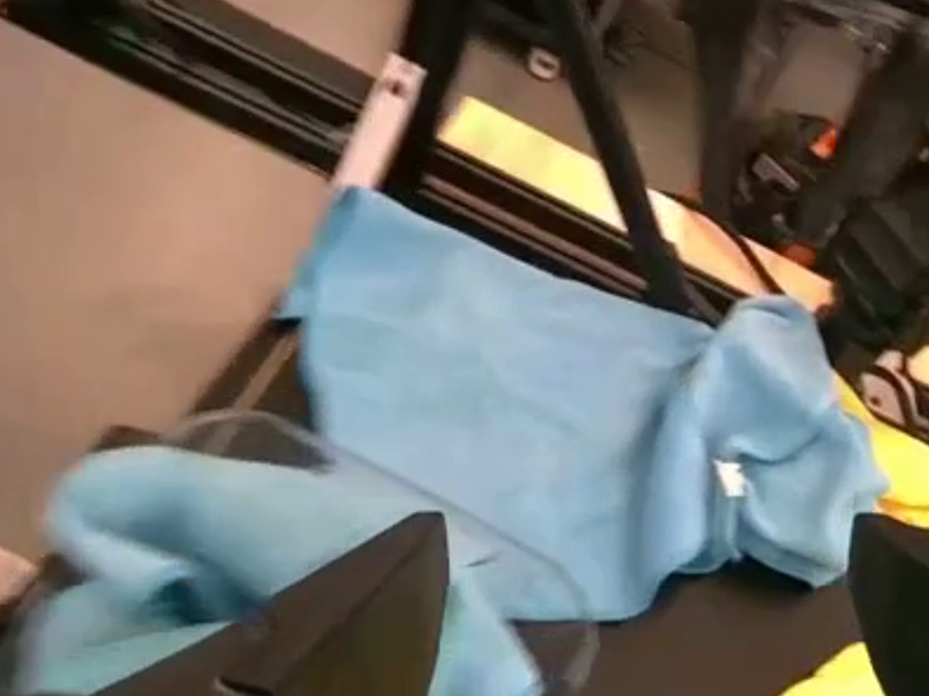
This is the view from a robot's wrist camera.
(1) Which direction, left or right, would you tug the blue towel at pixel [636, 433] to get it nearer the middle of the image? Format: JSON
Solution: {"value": "left"}
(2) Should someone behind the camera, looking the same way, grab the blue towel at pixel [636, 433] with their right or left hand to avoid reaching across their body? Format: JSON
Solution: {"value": "right"}
